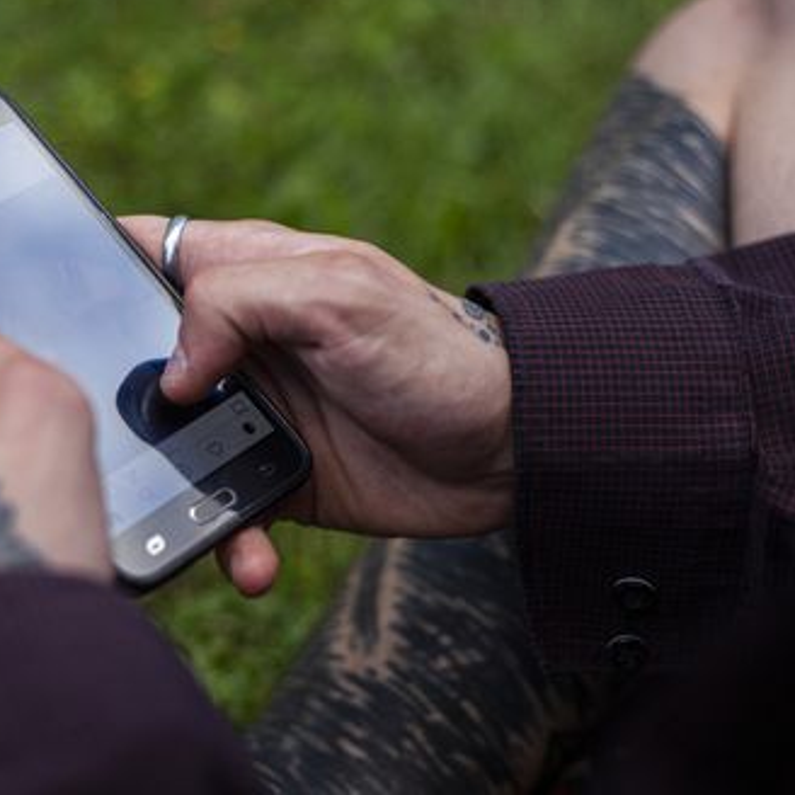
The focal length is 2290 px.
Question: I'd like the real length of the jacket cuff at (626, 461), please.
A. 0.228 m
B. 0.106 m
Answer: B

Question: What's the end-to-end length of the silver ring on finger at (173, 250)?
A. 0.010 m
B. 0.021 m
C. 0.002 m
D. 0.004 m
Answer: B

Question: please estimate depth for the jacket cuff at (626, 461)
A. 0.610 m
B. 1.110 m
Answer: A

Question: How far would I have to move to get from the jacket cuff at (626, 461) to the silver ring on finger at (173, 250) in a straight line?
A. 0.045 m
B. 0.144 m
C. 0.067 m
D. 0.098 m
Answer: B

